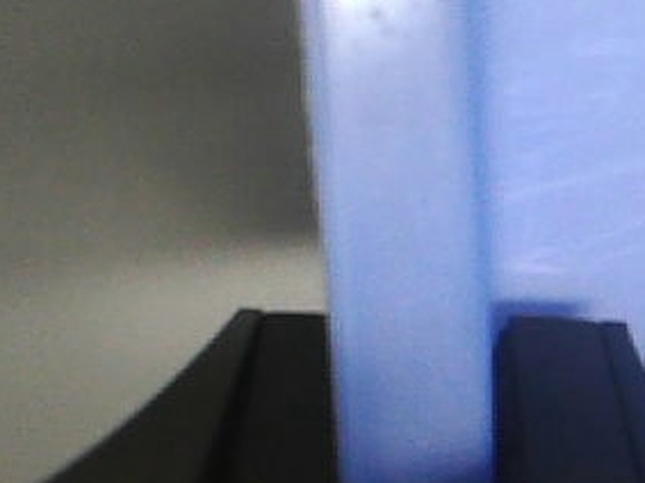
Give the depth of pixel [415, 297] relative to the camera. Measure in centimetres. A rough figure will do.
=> 9
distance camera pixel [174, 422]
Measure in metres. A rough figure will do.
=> 0.09
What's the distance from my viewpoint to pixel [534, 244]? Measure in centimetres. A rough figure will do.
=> 13
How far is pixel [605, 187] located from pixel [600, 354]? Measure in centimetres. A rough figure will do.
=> 3
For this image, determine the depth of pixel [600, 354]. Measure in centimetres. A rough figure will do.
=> 11
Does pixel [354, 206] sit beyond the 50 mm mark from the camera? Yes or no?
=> yes
